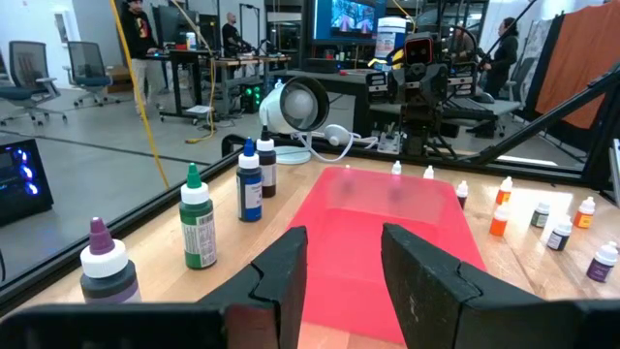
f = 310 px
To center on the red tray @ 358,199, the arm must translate right.
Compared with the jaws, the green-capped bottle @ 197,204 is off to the left.
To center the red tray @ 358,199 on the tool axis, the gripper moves 5.8cm right and 13.5cm down.
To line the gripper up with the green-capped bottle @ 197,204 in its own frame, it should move 12.9cm left and 7.8cm down.
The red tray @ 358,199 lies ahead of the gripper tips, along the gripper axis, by 33.7cm.
